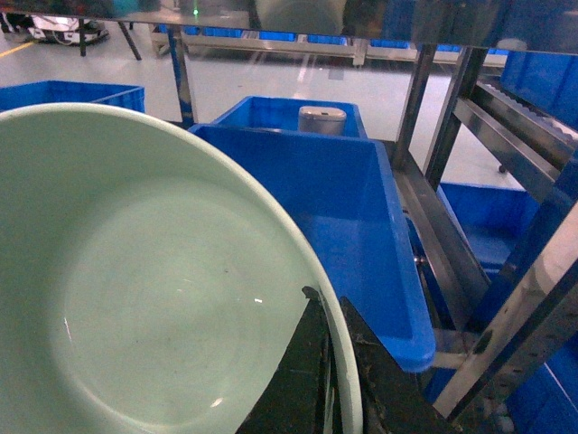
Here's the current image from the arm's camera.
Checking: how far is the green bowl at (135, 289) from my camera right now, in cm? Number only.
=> 11.7
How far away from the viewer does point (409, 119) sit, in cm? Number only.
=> 102.8
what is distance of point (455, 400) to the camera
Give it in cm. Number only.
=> 58.5
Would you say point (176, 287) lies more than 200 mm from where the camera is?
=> Nope.
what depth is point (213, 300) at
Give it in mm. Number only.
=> 114
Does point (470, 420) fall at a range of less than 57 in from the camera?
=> Yep.
